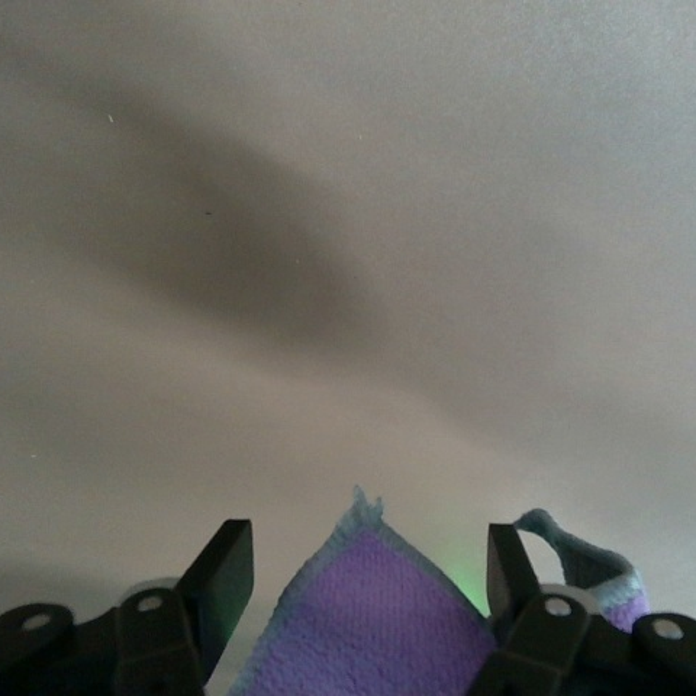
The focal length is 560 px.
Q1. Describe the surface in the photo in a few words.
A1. A plain, smooth greyish surface

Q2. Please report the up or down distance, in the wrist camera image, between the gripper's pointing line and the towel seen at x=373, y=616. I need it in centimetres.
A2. down by 0.3 centimetres

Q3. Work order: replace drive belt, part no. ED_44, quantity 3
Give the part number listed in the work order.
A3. The part number is ED_44.

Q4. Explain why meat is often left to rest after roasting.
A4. Resting lets the juices redistribute and thicken, so less liquid runs out when the meat is cut.

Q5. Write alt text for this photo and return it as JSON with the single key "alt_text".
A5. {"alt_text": "A purple cloth with a blue-grey edge near two black gripper fingers, against a plain greyish surface."}

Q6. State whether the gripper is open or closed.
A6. The gripper is open, with a wide gap between its fingers.

